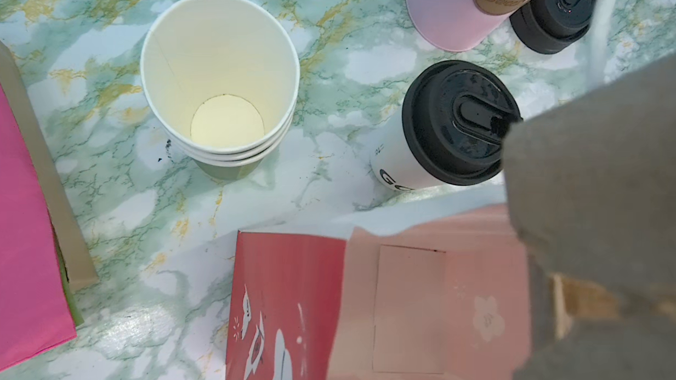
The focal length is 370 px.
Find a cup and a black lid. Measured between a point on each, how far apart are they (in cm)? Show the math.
Cup: at (217, 58), depth ≈ 26.0 cm
Black lid: at (459, 105), depth ≈ 26.0 cm
Gap in the image plane ≈ 17.3 cm
Depth gap = 26.0 - 26.0 = 0.0 cm
Distance = √(gap in the image plane² + depth gap²) = √(17.3² + 0.0²) = 17.3 cm
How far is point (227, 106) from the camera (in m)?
0.31
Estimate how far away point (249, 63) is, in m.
0.26
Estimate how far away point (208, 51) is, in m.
0.25
